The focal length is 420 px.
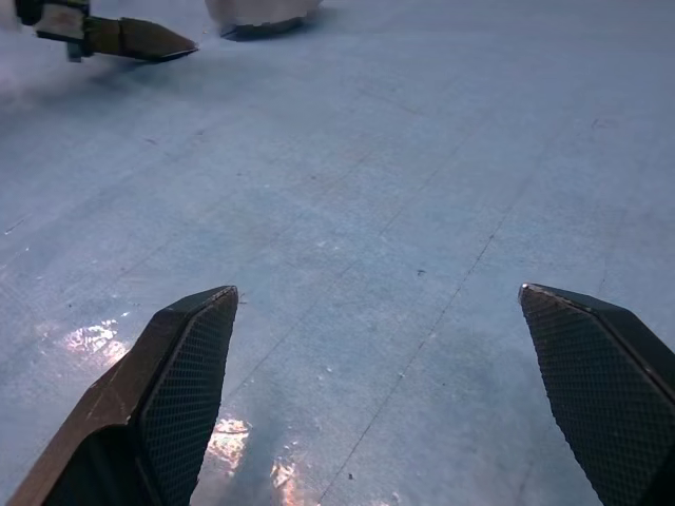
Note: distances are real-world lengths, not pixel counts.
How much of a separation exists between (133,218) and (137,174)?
3.6 cm

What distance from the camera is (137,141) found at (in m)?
0.23

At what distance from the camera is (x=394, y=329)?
13.2cm

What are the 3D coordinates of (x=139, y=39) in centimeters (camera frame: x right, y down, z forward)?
(-13.8, -15.2, 29.4)

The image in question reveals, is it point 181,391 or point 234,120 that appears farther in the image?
point 234,120

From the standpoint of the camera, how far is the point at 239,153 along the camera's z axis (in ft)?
0.69

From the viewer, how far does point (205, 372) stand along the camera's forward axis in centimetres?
8.0

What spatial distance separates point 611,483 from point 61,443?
85 millimetres

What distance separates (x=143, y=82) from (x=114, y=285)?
0.19 meters

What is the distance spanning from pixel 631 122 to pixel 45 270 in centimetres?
27.5

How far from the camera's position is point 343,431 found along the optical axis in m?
0.11

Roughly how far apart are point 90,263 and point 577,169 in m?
0.21

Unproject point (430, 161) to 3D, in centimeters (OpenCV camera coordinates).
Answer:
(4.6, -4.2, 19.4)

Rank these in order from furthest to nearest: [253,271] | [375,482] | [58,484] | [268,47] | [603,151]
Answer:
[268,47] > [603,151] > [253,271] > [375,482] > [58,484]

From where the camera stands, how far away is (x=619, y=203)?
0.541ft

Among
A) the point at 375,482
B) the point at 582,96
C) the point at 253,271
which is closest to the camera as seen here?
the point at 375,482

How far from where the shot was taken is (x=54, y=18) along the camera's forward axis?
26.2 cm

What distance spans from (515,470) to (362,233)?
94mm

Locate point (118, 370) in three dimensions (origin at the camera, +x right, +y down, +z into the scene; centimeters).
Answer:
(-3.4, 1.9, 6.5)

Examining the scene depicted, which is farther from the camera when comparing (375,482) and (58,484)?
(375,482)

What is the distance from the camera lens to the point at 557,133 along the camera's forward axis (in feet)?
0.67

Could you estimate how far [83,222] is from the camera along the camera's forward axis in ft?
0.59

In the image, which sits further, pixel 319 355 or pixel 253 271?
pixel 253 271
